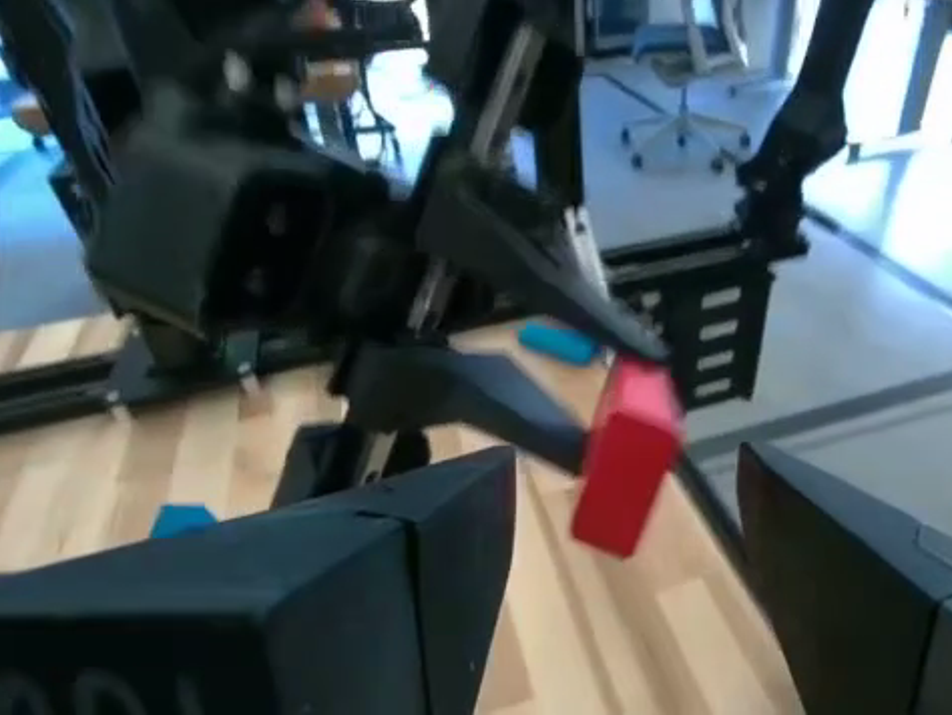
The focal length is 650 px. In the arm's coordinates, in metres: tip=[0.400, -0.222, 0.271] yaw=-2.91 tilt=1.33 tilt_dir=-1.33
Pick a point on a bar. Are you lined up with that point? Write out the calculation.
Bar: pixel (623, 464)
Where the gripper would land if it went straight down: below the image
Error right in the image ≈ 0.000 m
Error up in the image ≈ 0.013 m
Image right, in the arm's axes = (cos(yaw), sin(yaw)) = (cos(-2.91), sin(-2.91)) = (-0.973, -0.230)
Image up, in the arm's axes = (-sin(yaw), cos(yaw)) = (0.230, -0.973)
Move = error right · image right + error up · image up = 0.000 · (-0.973, -0.230) + 0.013 · (0.230, -0.973) = (0.003, -0.013) m
Target = tip + move = (0.400, -0.222) + (0.003, -0.013) = (0.403, -0.235) m
Distance to move = √(0.003² + (-0.013)²) = 0.013 m
Lined up (within 0.02 m)? 0.013 < 0.02, so yes
